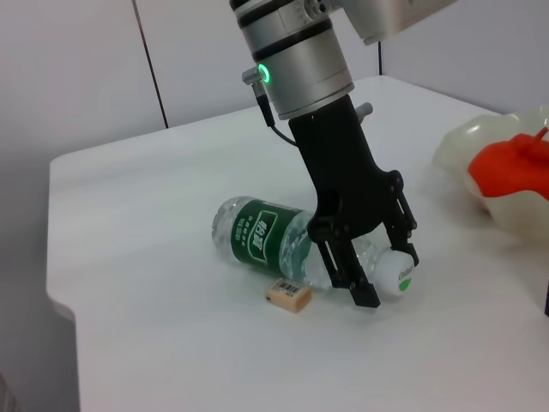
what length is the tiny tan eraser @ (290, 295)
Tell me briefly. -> That's around 3.3 cm.
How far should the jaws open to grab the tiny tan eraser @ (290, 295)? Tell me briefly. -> 2.3 cm, roughly.
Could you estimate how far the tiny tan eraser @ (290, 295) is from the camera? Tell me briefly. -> It's about 41.3 cm away.
